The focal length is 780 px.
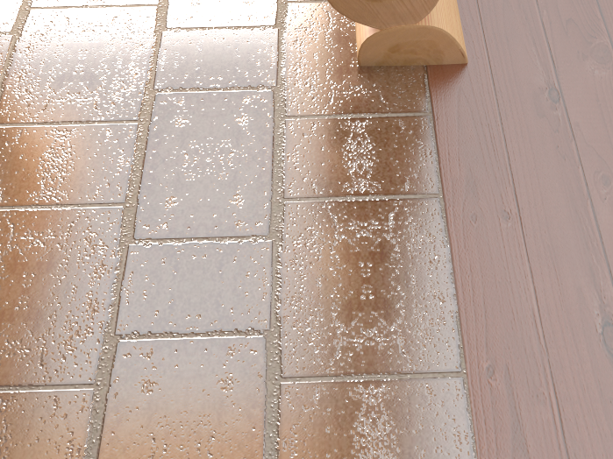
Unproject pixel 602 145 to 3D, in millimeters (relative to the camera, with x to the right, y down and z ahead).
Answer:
(810, -230, 2104)

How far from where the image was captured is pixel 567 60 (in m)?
2.31

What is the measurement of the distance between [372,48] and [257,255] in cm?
75

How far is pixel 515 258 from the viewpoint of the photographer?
1.89 m

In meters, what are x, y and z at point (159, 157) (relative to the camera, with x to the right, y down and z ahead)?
(-0.40, -0.20, 2.15)

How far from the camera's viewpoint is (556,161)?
2.08 meters

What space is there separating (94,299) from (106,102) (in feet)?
2.20

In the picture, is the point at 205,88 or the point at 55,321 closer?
the point at 55,321

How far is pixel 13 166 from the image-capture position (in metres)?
2.15

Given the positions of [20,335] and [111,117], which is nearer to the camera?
[20,335]

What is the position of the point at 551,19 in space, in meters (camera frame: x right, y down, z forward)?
(0.77, -0.66, 2.43)

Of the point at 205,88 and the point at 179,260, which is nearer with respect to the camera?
the point at 179,260

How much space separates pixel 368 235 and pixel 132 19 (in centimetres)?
112

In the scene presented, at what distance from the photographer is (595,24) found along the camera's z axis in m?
2.41

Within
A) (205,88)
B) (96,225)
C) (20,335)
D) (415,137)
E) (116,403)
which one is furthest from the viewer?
(205,88)

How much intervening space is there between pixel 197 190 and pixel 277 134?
284 millimetres

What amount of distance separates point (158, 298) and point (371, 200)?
595 millimetres

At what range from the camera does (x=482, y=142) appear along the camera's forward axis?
2131 mm

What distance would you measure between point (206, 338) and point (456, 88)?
105cm

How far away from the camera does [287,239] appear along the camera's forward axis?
1961mm

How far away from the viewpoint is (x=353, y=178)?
2074 millimetres

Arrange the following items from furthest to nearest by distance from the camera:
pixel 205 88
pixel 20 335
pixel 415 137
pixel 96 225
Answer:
pixel 205 88, pixel 415 137, pixel 96 225, pixel 20 335

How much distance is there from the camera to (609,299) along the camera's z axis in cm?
181
